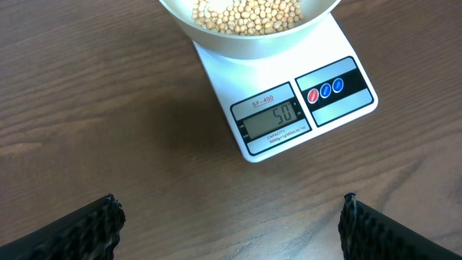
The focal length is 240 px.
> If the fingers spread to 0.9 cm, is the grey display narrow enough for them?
no
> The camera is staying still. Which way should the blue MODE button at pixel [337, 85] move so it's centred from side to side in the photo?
left
